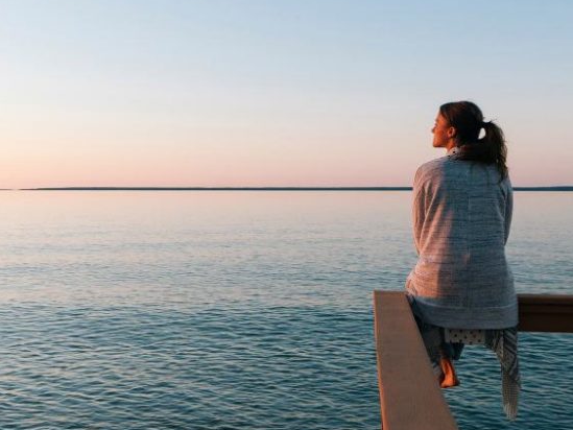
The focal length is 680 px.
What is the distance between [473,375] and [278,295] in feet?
53.2

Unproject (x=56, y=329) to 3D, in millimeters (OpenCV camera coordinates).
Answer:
(-9864, 4914, 29118)

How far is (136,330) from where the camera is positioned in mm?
28864

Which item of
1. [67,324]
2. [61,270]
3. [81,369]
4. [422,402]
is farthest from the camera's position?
[61,270]

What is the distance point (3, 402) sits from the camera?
18.7 m

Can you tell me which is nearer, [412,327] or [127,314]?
[412,327]

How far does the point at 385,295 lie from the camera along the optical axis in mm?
4293

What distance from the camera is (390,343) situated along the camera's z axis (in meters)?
3.12

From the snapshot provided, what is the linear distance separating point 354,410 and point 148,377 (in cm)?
672

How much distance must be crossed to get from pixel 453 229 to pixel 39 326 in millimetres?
28857

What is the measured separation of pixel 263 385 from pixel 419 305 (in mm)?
16941

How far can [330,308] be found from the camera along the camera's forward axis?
111 ft

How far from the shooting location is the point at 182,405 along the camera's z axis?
61.2 ft

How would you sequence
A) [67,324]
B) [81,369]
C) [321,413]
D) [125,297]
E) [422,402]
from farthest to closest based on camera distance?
[125,297], [67,324], [81,369], [321,413], [422,402]

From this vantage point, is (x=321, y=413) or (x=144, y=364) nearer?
(x=321, y=413)

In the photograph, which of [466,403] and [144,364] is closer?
[466,403]

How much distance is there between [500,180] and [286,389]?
55.6 ft

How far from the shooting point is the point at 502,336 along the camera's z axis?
414 cm

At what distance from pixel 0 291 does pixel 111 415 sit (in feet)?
84.9

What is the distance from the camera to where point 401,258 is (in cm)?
5601

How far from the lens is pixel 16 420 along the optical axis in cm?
1727

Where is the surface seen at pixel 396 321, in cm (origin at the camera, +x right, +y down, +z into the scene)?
(56, 55, 359)

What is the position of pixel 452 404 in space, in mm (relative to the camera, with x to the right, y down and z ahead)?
(4619, 5287, 19532)
